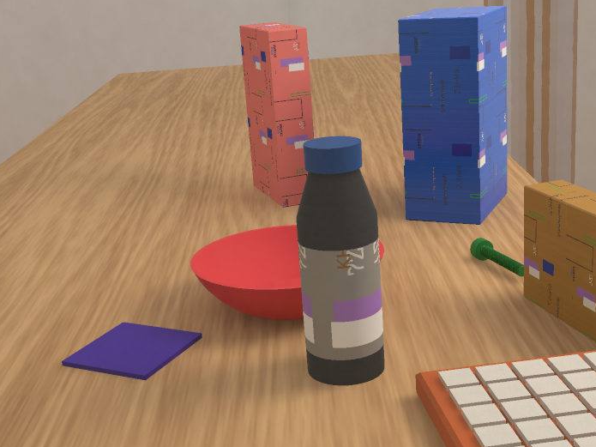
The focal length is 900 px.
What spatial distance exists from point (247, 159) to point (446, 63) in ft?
1.204

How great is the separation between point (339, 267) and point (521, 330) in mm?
137

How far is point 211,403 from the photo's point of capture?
0.475 meters

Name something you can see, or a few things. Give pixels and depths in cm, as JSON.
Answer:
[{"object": "bolt", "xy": [487, 252], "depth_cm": 63.9}, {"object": "box", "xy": [454, 112], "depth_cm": 71.3}, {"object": "bottle", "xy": [340, 265], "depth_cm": 46.3}, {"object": "tile", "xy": [132, 350], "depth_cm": 53.9}]

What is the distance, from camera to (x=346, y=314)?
471 millimetres

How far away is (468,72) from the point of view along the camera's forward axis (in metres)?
0.698

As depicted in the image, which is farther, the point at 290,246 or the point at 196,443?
the point at 290,246

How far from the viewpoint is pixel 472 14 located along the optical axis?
70.7 cm

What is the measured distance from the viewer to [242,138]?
113.7 centimetres

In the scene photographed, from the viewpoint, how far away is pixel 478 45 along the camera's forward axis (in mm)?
689

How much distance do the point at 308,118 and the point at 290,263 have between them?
8.17 inches

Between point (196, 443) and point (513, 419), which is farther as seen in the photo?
point (196, 443)

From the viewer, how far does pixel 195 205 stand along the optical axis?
2.794 feet

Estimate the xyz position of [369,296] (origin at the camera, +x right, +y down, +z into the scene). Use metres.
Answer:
(0.037, 0.038, 0.474)

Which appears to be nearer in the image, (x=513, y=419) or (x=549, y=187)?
(x=513, y=419)

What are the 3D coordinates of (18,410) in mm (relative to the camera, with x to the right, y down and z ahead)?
(-150, 100, 483)

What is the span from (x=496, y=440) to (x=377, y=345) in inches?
4.32

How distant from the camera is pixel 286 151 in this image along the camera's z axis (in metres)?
0.809
